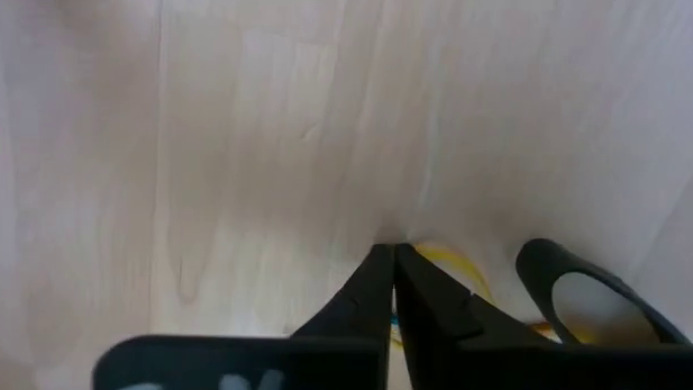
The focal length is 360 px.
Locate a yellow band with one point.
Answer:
(456, 271)

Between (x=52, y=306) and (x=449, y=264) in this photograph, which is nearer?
(x=449, y=264)

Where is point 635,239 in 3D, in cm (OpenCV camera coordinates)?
(7.4, 1.1, 9.2)

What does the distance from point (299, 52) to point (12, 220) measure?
105mm

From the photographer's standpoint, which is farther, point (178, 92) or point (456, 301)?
point (178, 92)

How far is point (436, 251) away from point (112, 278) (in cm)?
10.1

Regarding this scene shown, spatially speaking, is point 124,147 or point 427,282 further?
point 124,147

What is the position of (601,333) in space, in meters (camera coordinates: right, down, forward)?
(0.066, 0.036, 0.093)

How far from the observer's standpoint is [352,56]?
8.6 centimetres

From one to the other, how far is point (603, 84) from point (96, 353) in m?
0.172

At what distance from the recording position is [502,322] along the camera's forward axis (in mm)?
62

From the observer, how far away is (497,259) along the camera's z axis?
9.8cm

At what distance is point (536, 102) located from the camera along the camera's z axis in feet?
0.276

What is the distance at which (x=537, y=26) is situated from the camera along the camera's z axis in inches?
3.11

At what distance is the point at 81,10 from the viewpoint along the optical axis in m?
0.089

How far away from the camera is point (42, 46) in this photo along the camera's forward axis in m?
0.093

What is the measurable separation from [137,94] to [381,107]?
63 mm

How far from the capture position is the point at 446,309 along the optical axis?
6.6 cm
